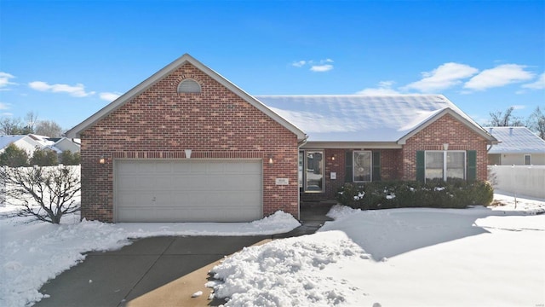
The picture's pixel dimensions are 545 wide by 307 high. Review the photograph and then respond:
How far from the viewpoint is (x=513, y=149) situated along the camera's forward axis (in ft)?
90.6

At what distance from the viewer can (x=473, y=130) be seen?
13000mm

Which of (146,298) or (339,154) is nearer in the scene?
(146,298)

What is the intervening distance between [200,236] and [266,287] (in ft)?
14.2

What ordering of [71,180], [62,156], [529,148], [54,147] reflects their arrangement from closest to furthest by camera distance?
1. [71,180]
2. [529,148]
3. [62,156]
4. [54,147]

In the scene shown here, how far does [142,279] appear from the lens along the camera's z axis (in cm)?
597

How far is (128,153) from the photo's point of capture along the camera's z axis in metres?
10.2

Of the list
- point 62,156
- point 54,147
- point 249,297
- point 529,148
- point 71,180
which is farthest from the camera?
point 54,147

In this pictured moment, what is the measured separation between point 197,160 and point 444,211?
8.78 meters

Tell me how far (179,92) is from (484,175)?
41.3ft

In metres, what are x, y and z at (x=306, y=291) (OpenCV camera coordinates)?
(0.52, 2.14, 4.89)

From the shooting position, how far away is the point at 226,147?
34.0 feet

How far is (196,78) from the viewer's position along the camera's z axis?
10383 mm

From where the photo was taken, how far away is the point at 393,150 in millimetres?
14406

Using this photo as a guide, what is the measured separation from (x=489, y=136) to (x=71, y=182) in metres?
15.6

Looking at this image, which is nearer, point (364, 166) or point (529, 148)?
point (364, 166)

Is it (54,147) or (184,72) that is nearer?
(184,72)

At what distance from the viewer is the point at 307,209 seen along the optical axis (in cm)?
1287

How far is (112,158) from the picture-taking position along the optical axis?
401 inches

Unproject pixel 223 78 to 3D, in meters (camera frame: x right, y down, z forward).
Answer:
(-1.60, -2.44, 10.30)

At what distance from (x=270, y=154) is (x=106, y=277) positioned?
5.89 m

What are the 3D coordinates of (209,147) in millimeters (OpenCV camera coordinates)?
(-2084, -182, 10336)

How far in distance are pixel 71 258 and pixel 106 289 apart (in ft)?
6.60
